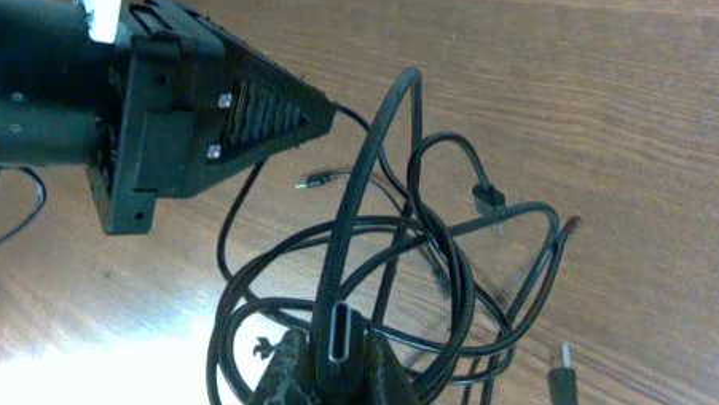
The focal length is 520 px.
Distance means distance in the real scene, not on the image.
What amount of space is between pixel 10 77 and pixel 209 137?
0.202ft

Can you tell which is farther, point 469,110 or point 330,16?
point 330,16

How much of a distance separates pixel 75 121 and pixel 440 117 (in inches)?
12.73

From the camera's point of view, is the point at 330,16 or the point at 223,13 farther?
the point at 223,13

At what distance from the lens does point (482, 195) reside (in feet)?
1.347

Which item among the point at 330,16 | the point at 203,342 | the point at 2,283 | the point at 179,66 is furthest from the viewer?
the point at 2,283

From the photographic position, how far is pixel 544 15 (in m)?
0.401

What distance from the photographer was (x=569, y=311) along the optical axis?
374 mm

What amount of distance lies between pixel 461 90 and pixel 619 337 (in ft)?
0.712

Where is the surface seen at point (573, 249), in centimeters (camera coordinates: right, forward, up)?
(15.3, 37.7, -3.3)

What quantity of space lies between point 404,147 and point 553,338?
7.26 inches

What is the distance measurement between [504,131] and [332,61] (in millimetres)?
186

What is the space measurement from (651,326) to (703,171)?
10.7 centimetres

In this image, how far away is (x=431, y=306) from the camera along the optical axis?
42.6 cm

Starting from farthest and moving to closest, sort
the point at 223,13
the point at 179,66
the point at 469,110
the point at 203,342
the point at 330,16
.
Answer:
the point at 223,13 → the point at 203,342 → the point at 330,16 → the point at 469,110 → the point at 179,66

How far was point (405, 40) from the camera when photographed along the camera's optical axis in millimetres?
459

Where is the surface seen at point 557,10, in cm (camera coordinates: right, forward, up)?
(15.4, 39.6, 14.9)

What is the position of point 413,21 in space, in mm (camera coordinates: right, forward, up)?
(49, 458, 163)

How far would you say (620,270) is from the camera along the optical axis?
36.0cm

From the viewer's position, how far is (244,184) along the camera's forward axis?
528 millimetres

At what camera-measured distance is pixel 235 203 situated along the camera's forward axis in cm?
53.1

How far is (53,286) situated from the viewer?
2.266 ft

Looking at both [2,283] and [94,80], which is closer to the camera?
[94,80]
